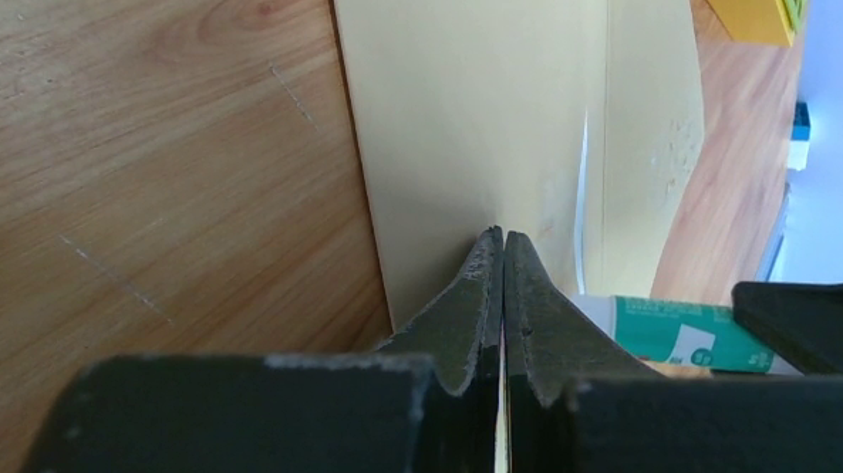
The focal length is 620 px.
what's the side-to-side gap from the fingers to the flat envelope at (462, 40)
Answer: Taken left-right from the claw, the flat envelope at (462, 40) is located 8 mm to the left.
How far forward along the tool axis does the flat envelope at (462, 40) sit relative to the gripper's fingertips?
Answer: In the pointing direction, the distance still to close between the jaws and the flat envelope at (462, 40) is 23 mm.
